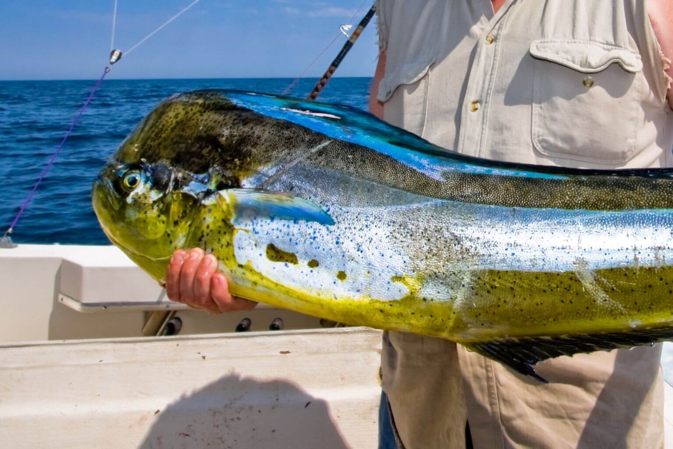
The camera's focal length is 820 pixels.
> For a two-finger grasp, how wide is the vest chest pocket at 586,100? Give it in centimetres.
14.9 centimeters.
